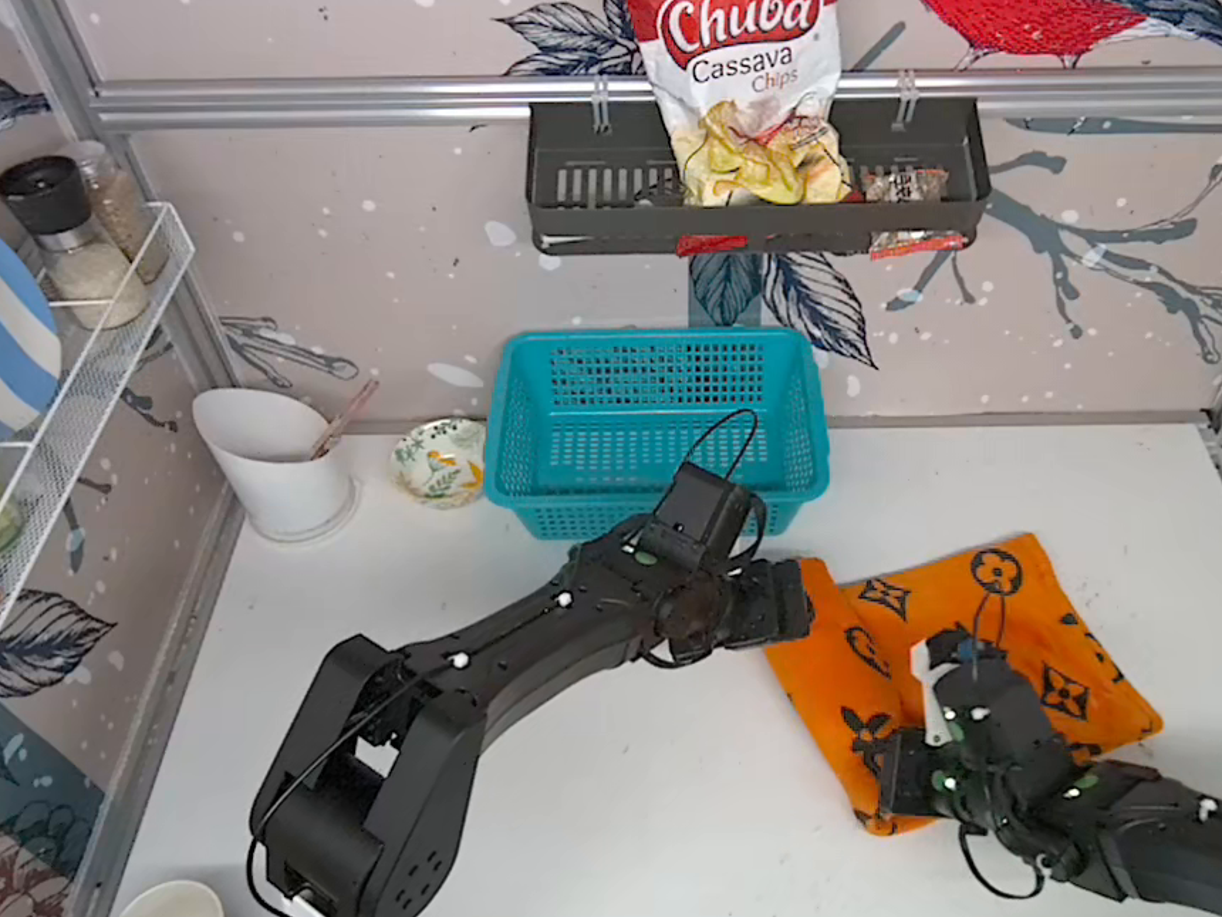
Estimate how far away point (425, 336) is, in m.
1.191
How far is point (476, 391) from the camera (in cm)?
124.3
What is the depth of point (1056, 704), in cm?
98.0
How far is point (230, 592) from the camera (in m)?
1.111
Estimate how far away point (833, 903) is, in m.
0.875
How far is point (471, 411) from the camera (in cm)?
126.3
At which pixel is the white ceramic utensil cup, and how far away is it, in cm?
(279, 452), 110.8 cm
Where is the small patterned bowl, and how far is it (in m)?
(442, 464), 1.189 m
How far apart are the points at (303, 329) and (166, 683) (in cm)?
41.7
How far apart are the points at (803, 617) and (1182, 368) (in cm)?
68.4
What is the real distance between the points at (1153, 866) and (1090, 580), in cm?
52.8
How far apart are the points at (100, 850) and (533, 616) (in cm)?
62.8
